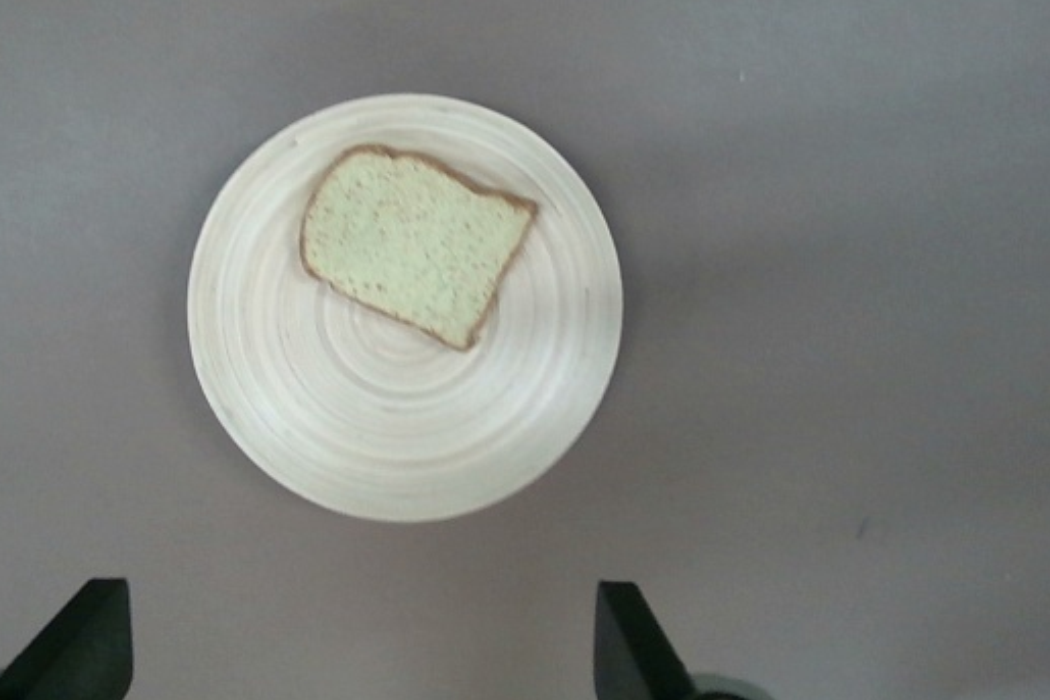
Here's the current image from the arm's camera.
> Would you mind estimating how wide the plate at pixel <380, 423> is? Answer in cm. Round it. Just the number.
30
